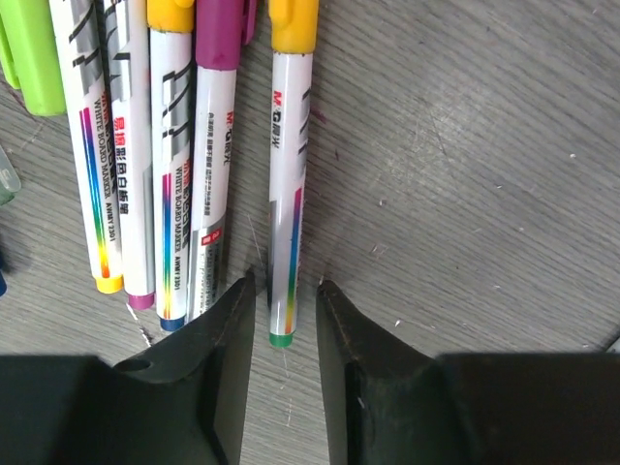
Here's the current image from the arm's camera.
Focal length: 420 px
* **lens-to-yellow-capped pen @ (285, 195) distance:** 4.8 inches
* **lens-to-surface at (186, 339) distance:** 3.5 inches
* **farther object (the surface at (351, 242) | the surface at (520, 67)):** the surface at (351, 242)
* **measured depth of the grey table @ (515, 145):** 4.8 inches
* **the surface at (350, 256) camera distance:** 5.6 inches
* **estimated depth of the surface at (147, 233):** 5.0 inches
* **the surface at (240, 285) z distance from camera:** 5.2 inches
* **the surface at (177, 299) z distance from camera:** 5.5 inches
